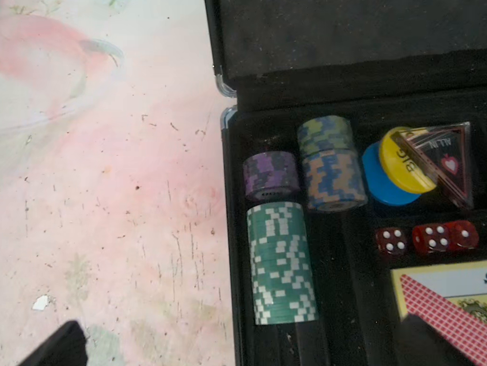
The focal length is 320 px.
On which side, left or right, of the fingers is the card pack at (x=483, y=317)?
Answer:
right
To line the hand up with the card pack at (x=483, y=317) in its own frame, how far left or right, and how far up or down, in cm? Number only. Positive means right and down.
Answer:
[15.6, 9.0]
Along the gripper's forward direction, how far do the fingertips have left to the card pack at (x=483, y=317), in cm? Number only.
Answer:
7.0
